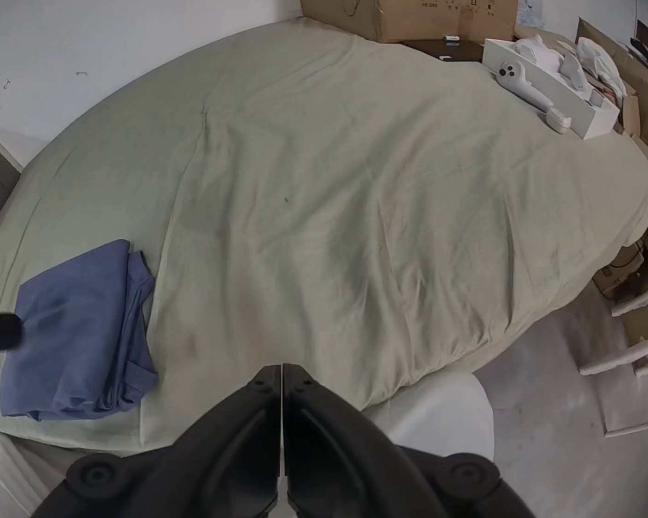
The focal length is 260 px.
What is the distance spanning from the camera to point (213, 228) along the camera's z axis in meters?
0.237

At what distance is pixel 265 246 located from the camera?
22.1 centimetres

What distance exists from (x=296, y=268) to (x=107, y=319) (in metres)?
0.183

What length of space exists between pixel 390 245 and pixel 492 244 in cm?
9.5

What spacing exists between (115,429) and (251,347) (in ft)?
0.505

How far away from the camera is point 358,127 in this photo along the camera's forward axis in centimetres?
29.6

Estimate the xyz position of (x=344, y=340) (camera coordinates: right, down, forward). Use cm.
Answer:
(1.5, 5.7, 17.9)

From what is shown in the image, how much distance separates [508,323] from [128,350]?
0.311 metres

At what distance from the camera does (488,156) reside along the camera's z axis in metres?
0.256

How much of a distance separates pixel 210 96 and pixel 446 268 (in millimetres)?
486

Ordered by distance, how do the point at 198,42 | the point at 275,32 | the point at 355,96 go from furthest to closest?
the point at 198,42 > the point at 275,32 > the point at 355,96

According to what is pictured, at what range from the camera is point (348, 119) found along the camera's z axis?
12.07 inches

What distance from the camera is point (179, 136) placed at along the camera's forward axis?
13.44 inches

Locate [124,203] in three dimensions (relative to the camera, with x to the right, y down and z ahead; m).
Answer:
(-0.267, -0.078, 0.280)

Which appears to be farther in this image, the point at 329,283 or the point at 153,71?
the point at 153,71

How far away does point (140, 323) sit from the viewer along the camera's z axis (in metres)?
0.189

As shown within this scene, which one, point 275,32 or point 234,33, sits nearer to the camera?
point 275,32

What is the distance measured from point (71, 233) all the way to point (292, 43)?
2.150 feet

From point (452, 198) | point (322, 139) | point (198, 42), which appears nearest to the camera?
point (452, 198)

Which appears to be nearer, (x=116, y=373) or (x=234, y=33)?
(x=116, y=373)

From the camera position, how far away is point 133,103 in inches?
19.73

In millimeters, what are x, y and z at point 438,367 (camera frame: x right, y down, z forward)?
(86, 78, 173)

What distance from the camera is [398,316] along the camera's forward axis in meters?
0.184
